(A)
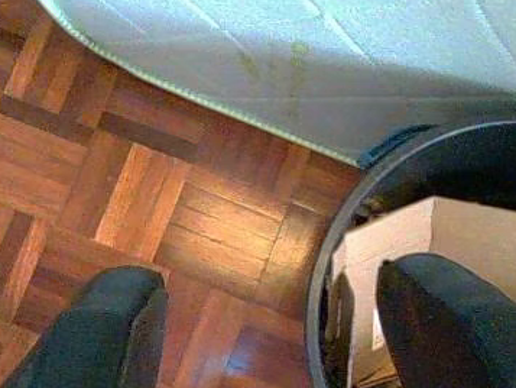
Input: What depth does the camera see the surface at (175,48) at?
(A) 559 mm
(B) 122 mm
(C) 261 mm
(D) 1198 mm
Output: (A)
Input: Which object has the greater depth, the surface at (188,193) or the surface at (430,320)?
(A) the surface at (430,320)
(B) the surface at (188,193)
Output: (B)
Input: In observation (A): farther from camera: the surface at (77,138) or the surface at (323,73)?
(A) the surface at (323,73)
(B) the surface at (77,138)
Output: (B)
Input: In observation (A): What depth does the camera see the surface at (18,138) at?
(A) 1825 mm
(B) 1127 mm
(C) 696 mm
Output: (C)
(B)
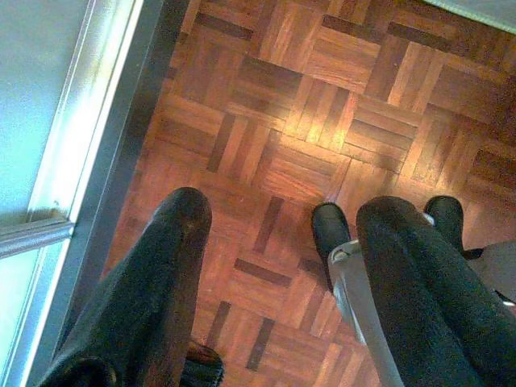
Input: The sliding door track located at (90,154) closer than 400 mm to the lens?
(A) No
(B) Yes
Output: (A)
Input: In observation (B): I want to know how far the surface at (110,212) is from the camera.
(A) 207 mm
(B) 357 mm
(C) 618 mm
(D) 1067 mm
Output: (C)
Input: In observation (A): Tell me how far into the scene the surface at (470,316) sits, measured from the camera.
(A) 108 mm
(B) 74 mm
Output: (B)
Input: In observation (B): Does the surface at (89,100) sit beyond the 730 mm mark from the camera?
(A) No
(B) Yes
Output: (A)
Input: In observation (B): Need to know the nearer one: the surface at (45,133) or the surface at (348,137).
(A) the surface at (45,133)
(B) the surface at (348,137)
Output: (A)
